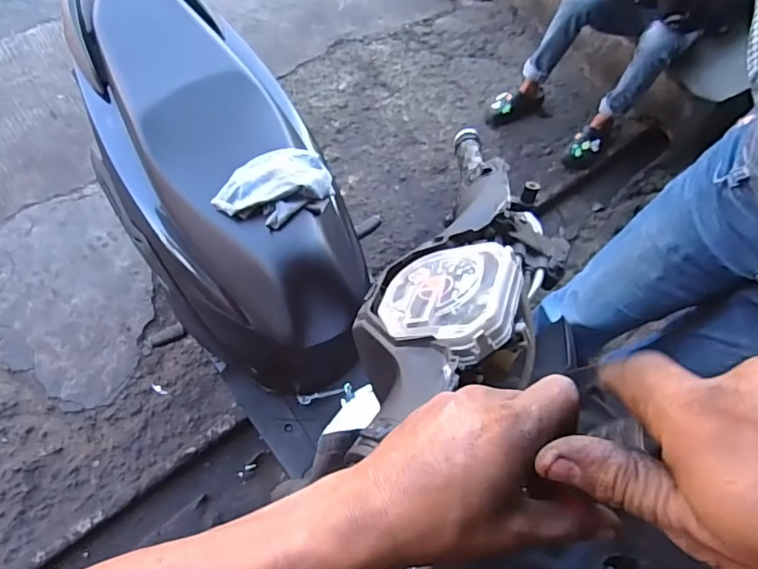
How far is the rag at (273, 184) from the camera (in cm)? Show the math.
Endpoints: (218, 211), (325, 166)
True size ≈ 18.6 cm
Size in the image = √((325 − 218)² + (211 − 166)²) = 116 px
Focal length ≈ 530 px
Depth = focal length × true size / size in the image = 530 × 18.6 / 116 = 85.0 cm
